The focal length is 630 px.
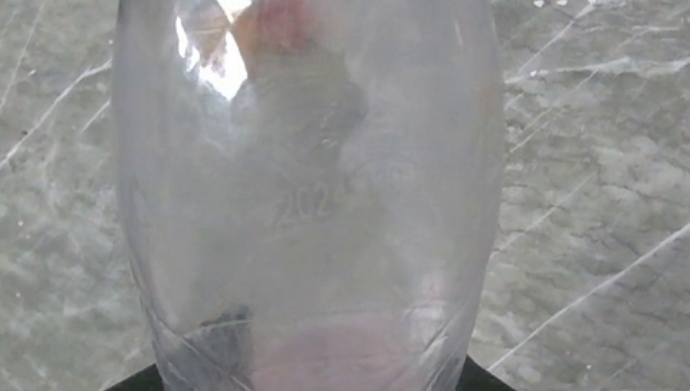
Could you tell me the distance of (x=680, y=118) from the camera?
0.907ft

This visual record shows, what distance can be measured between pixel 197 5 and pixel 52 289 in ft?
1.13

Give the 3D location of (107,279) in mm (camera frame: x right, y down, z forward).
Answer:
(-138, 49, 360)

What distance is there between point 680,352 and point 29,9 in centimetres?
43.4

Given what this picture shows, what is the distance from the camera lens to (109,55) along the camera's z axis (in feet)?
1.29

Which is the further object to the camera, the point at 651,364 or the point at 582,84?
the point at 582,84

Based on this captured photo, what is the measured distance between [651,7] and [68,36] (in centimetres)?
34.0

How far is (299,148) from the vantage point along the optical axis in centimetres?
7.7

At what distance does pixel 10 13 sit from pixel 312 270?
436mm

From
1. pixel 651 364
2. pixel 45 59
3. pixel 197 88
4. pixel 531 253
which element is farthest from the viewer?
pixel 45 59

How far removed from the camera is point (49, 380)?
0.36 metres

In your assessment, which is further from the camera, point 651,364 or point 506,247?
point 506,247

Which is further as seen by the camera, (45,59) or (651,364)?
(45,59)

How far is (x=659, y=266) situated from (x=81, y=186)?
0.32 m

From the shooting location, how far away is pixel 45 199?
38.8 cm

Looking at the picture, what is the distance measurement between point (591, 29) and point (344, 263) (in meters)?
0.26

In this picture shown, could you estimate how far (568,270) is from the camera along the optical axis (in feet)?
0.91

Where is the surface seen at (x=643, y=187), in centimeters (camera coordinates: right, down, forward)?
(13.2, -0.3, 27.5)

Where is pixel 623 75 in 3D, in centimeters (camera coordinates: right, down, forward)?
(12.8, -5.5, 28.9)

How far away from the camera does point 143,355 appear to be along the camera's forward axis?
34.2 cm

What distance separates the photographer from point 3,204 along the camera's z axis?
0.40m

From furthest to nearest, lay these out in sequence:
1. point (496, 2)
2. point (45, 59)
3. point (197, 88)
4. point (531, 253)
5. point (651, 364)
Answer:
point (45, 59), point (496, 2), point (531, 253), point (651, 364), point (197, 88)

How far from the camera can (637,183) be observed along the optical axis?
0.28 m
